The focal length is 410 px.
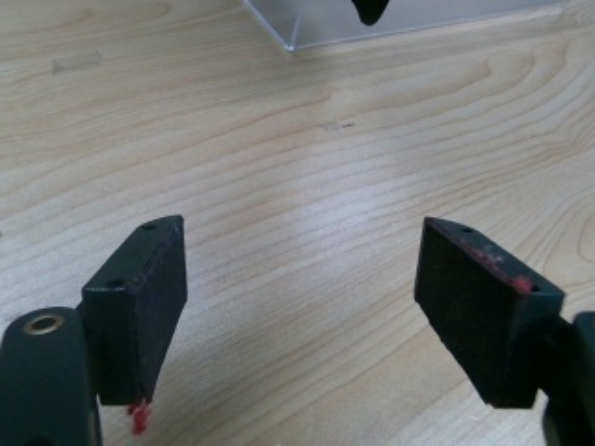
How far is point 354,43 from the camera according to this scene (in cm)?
24.8

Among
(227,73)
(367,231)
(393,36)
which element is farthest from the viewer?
(393,36)

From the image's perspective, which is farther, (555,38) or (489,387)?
(555,38)

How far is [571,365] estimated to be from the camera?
0.065 metres

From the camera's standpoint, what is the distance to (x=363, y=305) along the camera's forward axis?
0.499ft

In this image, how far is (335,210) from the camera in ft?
0.568

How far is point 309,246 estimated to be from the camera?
16.0 centimetres

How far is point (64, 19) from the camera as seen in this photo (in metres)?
0.192

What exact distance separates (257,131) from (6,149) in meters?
0.102

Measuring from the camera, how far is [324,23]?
223 mm

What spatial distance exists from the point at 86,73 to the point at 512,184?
0.703 feet

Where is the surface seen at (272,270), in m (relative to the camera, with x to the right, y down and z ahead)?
(-0.010, 0.018, 0.150)

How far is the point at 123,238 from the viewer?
0.140m

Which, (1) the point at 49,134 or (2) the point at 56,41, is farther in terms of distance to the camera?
(2) the point at 56,41

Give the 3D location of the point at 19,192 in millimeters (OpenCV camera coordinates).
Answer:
(-100, -11, 137)

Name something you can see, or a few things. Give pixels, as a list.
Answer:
- clear plastic stand (389, 23)

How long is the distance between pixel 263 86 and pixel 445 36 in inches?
6.02

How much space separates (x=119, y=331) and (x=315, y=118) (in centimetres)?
15.8
